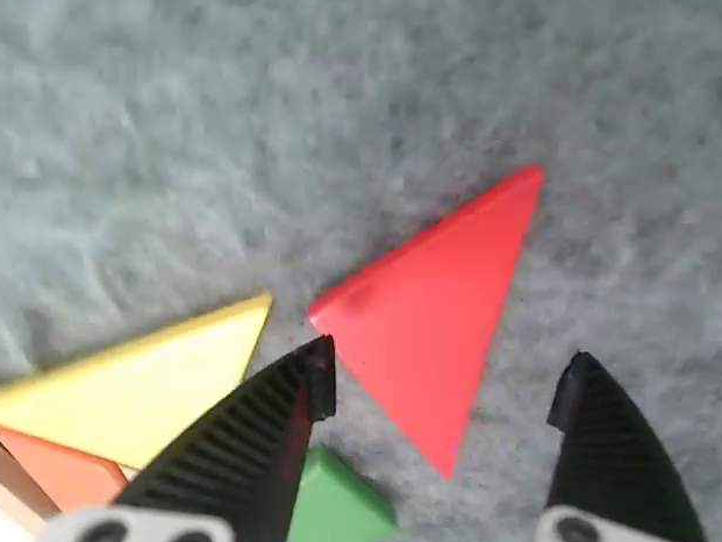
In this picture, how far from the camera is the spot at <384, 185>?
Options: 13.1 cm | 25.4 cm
13.1 cm
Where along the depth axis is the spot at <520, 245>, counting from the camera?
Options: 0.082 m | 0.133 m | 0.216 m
0.133 m
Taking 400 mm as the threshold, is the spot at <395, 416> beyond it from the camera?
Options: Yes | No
No
